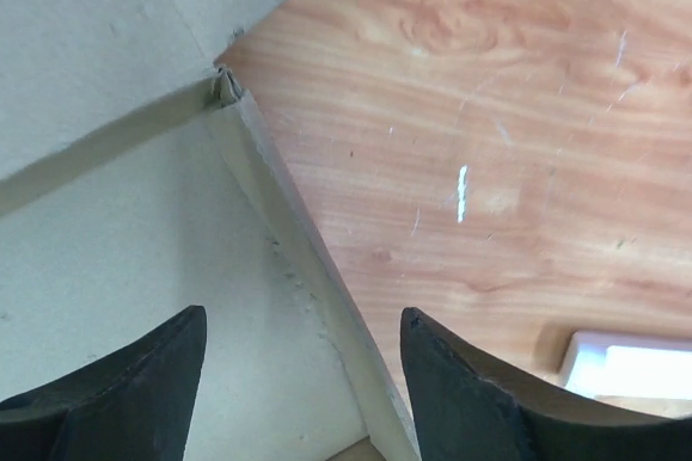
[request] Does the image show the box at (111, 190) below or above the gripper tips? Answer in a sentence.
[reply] In the image, the box at (111, 190) is above the gripper tips.
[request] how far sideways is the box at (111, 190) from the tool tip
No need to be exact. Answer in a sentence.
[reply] With respect to the gripper tips, the lateral displacement of the box at (111, 190) is 0.07 m to the left.
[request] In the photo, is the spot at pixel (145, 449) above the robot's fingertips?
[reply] No.
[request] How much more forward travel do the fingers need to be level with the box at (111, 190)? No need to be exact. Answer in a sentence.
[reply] For the fingertips to be even with the box at (111, 190), the arm must advance 0.05 m.
